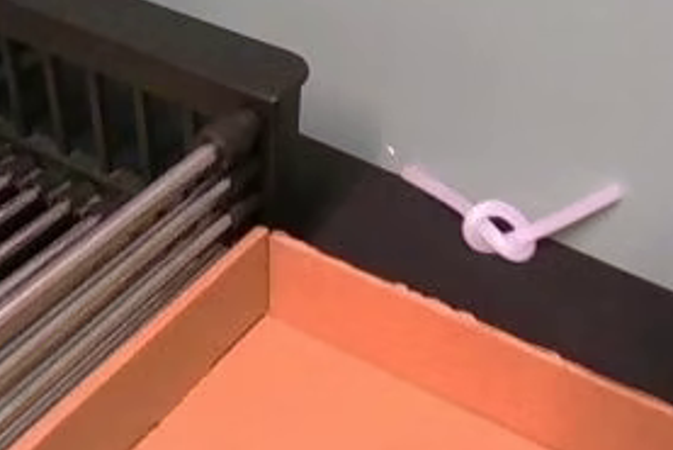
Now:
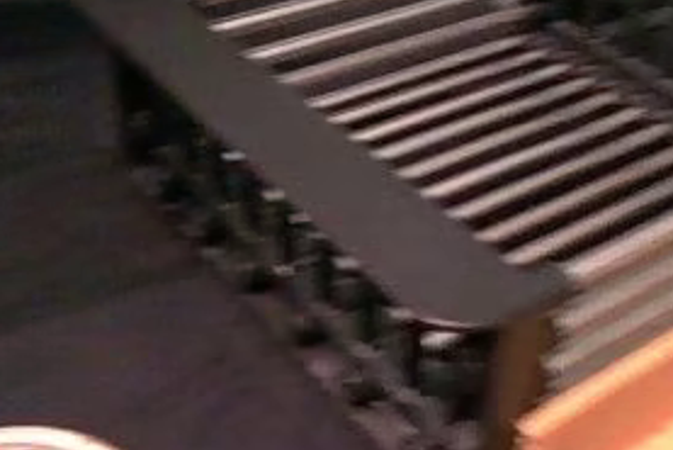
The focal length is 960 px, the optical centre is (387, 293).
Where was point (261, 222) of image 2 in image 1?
out of view
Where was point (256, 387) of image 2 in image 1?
out of view
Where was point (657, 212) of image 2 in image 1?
hidden
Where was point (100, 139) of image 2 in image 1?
out of view
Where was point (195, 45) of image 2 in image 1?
out of view
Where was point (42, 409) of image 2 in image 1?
out of view
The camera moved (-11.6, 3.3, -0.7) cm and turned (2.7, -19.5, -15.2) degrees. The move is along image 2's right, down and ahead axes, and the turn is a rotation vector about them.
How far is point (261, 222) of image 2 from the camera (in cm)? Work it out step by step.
Same point in image 1: out of view, so can't triangulate
Depth by eye ≈ 33.6 cm
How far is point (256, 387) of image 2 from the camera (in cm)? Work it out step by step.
Same point in image 1: out of view, so can't triangulate
Depth by eye ≈ 31.0 cm
